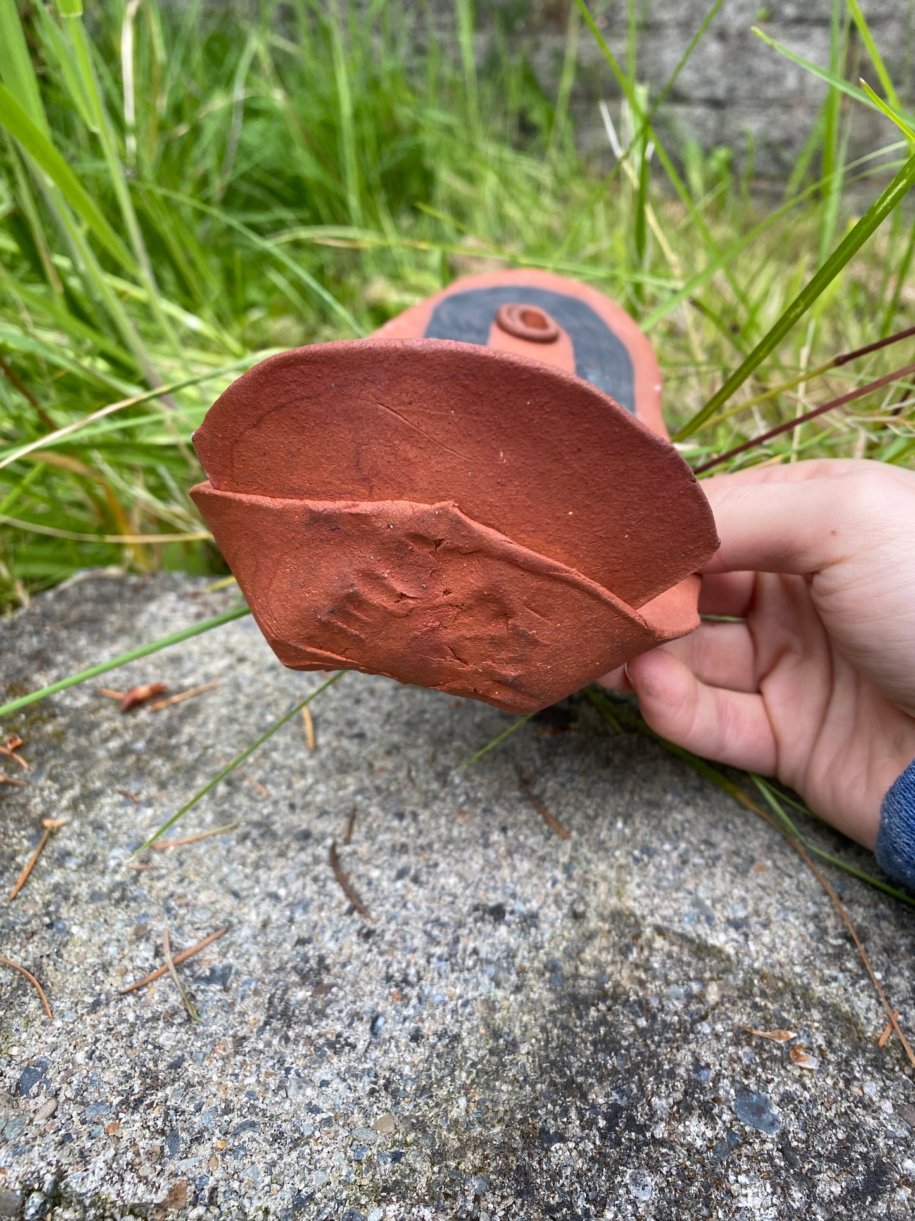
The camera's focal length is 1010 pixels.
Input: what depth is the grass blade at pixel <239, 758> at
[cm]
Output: about 21.7 centimeters
